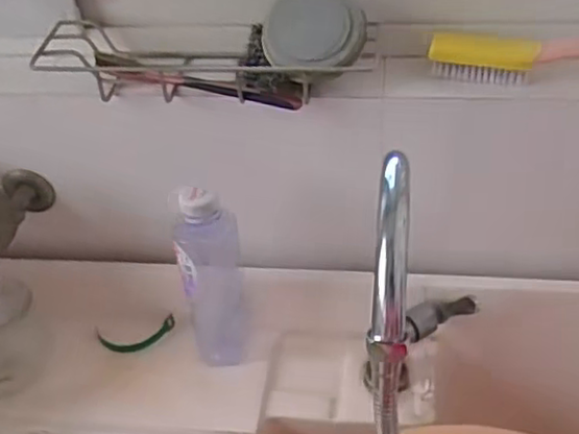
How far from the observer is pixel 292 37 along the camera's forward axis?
571 mm

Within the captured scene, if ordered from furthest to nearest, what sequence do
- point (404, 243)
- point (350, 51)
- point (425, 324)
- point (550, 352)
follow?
point (550, 352)
point (425, 324)
point (350, 51)
point (404, 243)

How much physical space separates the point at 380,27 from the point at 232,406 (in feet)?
1.19

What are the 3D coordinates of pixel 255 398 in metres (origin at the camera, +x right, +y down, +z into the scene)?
(-0.031, 0.166, 0.652)

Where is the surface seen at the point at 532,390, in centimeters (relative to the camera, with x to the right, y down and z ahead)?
(25.1, 17.9, 72.3)

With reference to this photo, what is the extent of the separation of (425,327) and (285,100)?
243 mm

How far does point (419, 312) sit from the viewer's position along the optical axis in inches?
25.50

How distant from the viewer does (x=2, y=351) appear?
0.68m

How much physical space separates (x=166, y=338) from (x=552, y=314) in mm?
393

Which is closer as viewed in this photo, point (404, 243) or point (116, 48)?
point (404, 243)

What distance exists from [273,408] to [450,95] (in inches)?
12.60

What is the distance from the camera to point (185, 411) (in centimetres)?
65.1

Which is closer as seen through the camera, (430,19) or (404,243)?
(404,243)

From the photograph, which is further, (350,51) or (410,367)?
(410,367)

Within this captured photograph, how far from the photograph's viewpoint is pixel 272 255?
0.66 meters

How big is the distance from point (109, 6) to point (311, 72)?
22.4 cm

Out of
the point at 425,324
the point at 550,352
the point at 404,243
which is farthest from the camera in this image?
the point at 550,352

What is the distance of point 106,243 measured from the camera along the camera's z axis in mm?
737

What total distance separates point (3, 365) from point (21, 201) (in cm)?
15.5

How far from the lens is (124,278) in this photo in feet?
2.44

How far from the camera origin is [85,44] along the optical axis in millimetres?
636

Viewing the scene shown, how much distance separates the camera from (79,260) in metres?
0.73

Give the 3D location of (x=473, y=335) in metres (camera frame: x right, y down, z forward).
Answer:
(0.190, 0.122, 0.727)
